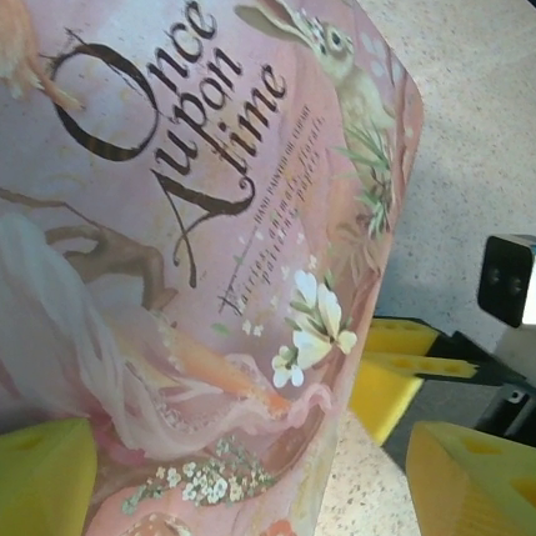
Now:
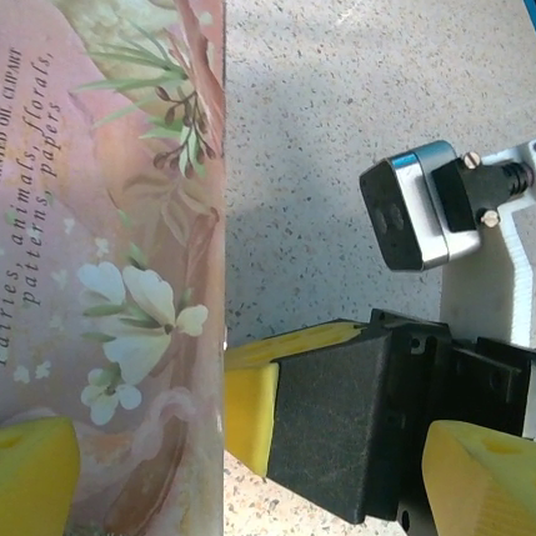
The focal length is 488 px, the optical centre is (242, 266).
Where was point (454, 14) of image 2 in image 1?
[502, 132]
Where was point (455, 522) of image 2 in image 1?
on the gripper
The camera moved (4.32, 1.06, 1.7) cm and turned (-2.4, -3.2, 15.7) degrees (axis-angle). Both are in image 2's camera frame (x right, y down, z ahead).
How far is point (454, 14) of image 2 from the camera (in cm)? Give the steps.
In image 1: (502, 132)
Lens distortion: small
Without the rotation = (502, 132) rotated by (2.4, 3.2, -15.7) degrees = (491, 33)
Shift in x = 491 - 454 = 37 px
Pixels from centre = 491 - 242 = 249 px
Depth = (focal length × move right - pixels from centre × move ahead) / shift = (488 × 4.32 - 249 × 1.7) / 37 = (2108.16 - 423.3) / 37 = 1684.86 / 37 = 45.5 cm
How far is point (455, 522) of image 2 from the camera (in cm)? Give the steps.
In image 1: it moves with the camera, so can't triangulate
Estimated depth ≈ 8.1 cm
